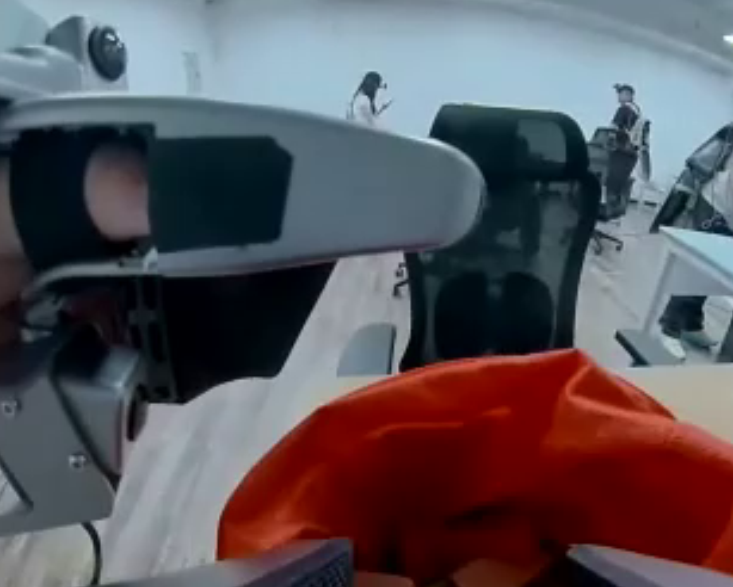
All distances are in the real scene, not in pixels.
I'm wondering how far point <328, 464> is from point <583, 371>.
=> Approximately 4.3 inches
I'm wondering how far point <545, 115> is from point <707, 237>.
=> Approximately 43.5 inches
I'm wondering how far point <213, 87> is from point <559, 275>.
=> Approximately 241.3 inches
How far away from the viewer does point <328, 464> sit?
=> Approximately 5.0 inches
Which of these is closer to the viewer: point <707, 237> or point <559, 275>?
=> Point <559, 275>
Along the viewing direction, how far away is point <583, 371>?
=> Approximately 4.9 inches
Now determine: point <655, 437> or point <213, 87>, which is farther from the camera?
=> Point <213, 87>
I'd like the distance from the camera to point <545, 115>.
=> Approximately 29.1 inches
